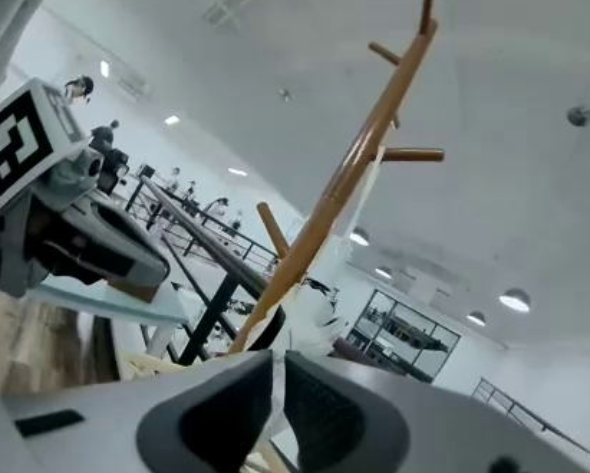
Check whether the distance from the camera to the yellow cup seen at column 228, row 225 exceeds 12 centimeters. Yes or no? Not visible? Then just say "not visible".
not visible

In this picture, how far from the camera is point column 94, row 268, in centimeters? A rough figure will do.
14

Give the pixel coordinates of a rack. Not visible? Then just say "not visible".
column 368, row 143

